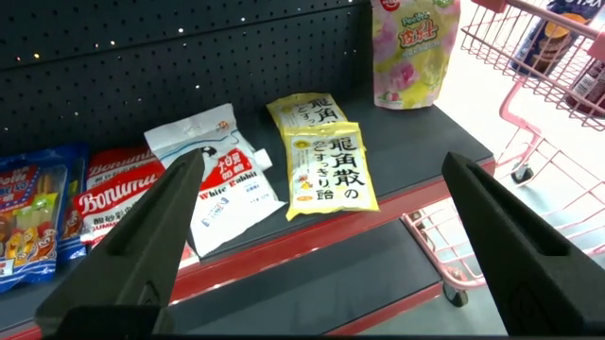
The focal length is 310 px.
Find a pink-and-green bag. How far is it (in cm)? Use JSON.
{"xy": [411, 47], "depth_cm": 55.6}
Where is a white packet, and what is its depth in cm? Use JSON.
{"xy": [222, 179], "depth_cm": 44.6}
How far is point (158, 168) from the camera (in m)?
0.45
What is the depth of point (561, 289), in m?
0.07
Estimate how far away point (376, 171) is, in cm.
50.6
